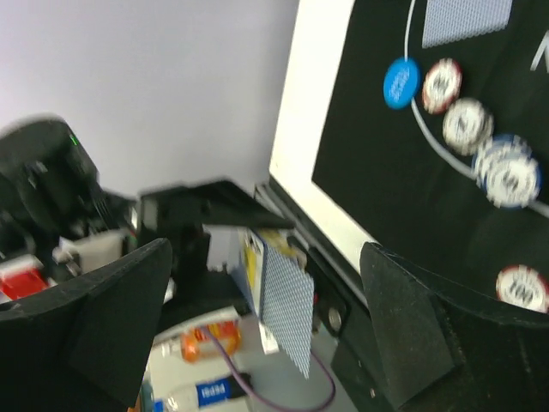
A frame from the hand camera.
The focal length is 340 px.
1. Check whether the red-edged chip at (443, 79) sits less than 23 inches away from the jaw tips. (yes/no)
Yes.
